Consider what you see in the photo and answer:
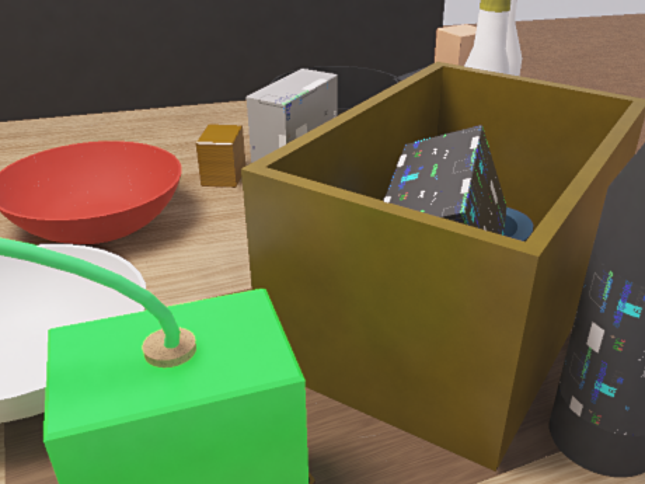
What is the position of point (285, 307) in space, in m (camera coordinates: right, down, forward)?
(-0.026, 0.047, 0.475)

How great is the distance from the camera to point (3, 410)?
1.398ft

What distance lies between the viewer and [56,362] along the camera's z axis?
0.330 metres

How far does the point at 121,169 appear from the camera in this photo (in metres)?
0.778

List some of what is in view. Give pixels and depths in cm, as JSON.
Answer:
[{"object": "block", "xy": [220, 156], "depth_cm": 78.0}, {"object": "bowl", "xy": [86, 190], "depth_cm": 76.9}]

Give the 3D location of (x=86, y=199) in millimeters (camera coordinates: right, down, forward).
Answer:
(-264, -47, 763)

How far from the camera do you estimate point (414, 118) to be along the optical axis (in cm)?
61.7

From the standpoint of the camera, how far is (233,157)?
30.70 inches

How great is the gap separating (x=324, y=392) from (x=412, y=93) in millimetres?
280

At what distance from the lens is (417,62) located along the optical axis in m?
1.114

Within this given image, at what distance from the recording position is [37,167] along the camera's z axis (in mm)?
748

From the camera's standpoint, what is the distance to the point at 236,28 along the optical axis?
1010 mm

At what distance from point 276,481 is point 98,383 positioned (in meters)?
0.106

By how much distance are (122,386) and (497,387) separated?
0.218 meters

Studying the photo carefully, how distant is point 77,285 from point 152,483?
0.976 feet
